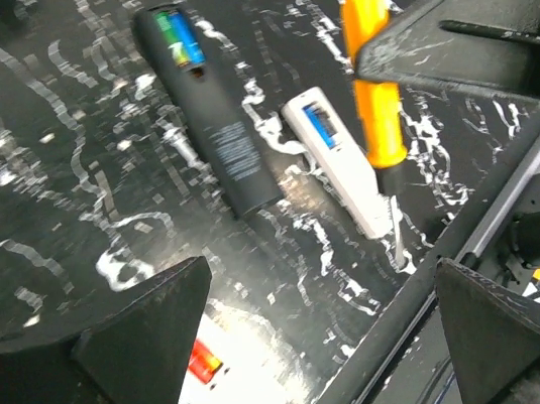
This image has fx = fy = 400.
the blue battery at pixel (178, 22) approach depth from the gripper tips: 237 millimeters
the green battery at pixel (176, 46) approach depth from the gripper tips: 219 millimeters
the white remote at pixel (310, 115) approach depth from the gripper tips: 215 millimeters
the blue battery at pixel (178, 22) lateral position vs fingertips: Left 116 millimeters
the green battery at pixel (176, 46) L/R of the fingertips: Left
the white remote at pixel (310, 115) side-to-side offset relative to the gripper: Left 12 millimeters
